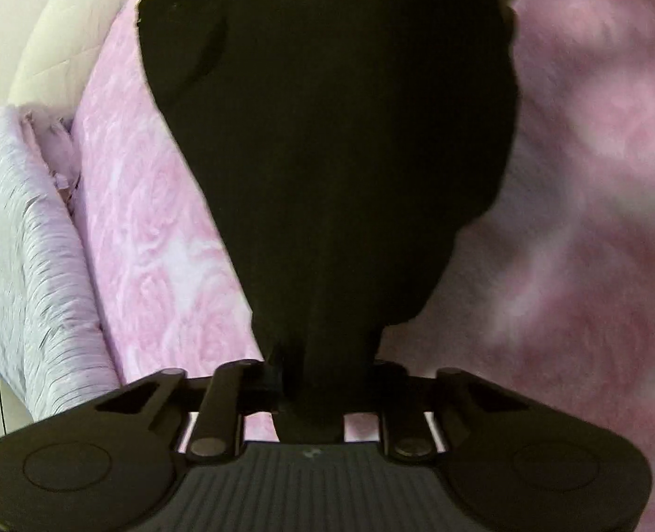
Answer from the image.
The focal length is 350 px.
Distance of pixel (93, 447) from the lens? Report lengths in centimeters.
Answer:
5.3 cm or so.
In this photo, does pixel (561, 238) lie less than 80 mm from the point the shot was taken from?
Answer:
No.
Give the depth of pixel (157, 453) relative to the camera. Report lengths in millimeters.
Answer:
It's 56 mm away.
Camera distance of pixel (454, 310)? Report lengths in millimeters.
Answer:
About 162 mm.
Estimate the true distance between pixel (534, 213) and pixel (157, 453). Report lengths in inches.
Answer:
approx 6.3 in
